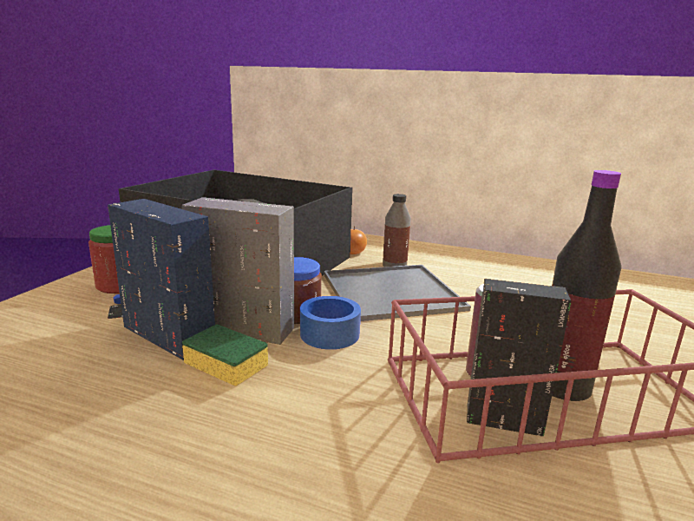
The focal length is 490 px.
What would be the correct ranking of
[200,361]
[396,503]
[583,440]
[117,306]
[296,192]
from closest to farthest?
[396,503] → [583,440] → [200,361] → [117,306] → [296,192]

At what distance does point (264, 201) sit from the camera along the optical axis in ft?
4.063

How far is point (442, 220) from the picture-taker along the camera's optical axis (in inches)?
54.09

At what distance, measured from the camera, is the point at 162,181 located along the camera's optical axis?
1.129 m

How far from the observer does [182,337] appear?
0.714 metres

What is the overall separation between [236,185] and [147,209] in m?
0.550

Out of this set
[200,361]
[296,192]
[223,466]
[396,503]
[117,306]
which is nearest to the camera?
[396,503]

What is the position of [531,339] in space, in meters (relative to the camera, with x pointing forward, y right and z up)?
(0.557, 0.208, -0.090)

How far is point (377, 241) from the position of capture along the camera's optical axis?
1308mm

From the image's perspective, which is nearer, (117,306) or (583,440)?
(583,440)

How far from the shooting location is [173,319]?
714 millimetres

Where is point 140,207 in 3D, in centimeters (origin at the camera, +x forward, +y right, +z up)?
(73.4, -30.7, 7.8)

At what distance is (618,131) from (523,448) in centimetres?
90.6

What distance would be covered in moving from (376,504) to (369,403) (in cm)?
16.5

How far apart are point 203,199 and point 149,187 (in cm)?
38.2

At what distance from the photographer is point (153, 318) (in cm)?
74.7

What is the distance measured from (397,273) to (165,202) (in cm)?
50.5

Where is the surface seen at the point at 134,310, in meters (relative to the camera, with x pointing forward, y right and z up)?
(0.780, -0.337, -0.079)

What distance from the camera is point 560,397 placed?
0.665m

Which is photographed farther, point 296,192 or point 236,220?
point 296,192

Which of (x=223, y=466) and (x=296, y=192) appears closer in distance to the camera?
(x=223, y=466)

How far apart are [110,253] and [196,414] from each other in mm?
440

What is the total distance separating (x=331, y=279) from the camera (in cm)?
104.0
